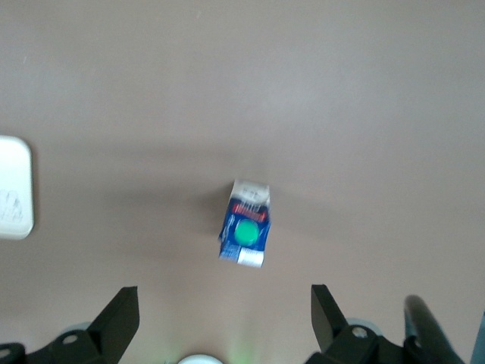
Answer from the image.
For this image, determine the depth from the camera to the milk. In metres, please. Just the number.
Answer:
0.445
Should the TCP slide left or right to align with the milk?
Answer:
right
